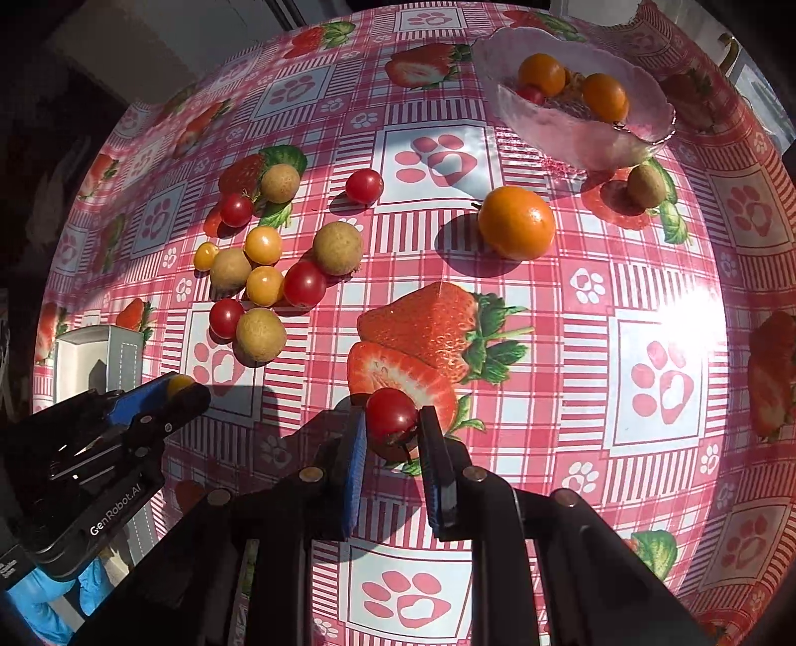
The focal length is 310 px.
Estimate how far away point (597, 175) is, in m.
0.134
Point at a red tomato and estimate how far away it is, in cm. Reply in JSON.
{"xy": [366, 185], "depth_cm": 14.5}
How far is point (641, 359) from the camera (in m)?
0.116
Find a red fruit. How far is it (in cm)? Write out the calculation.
Position in the image: (374, 366)
Edges: (347, 361), (456, 405)
Size in pixels = √((456 - 347)² + (405 - 361)²) = 118 px
Real size ≈ 5.6 cm
Distance = focal length · real size / size in pixels = 310 · 5.6 / 118 = 14.7 cm
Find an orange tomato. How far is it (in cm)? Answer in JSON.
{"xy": [515, 220], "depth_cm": 11.1}
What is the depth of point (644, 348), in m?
0.116
